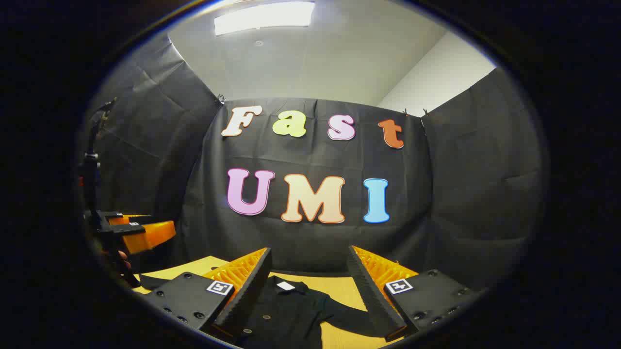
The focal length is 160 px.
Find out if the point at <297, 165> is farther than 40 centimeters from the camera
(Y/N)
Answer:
Y
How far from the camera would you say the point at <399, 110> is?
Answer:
about 184.7 centimeters
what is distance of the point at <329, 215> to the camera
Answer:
about 84.4 centimeters
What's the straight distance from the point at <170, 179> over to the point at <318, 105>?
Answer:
about 120.2 centimeters
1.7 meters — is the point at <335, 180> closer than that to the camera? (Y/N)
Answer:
Y
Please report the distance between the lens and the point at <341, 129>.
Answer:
about 102.1 centimeters
